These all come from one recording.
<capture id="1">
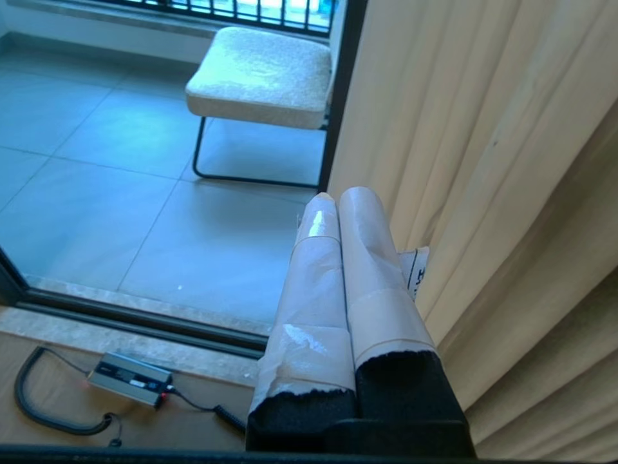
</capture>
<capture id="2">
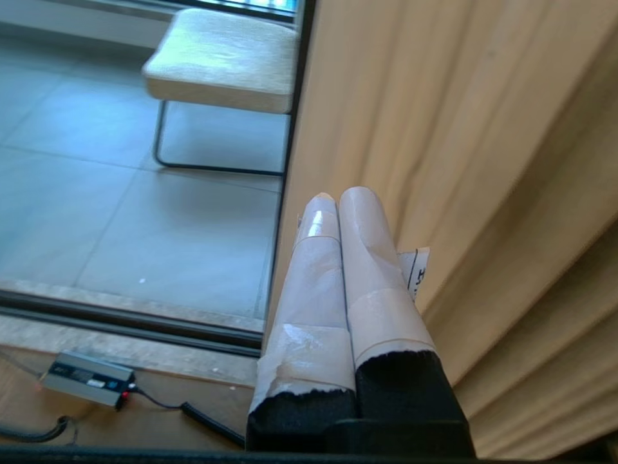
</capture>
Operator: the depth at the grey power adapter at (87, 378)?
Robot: The depth is 112 cm.
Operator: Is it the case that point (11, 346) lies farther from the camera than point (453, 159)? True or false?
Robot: true
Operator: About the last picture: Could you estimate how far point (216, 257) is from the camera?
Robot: It's 153 cm away.
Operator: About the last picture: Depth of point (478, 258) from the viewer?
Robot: I'd say 42 cm.
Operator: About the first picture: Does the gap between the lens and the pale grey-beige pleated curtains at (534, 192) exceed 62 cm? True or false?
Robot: false
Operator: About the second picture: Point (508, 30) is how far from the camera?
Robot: Estimated at 24 cm.
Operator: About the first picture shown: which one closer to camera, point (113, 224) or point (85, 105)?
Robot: That's point (113, 224).
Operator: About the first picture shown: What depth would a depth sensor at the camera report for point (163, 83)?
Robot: About 228 cm.
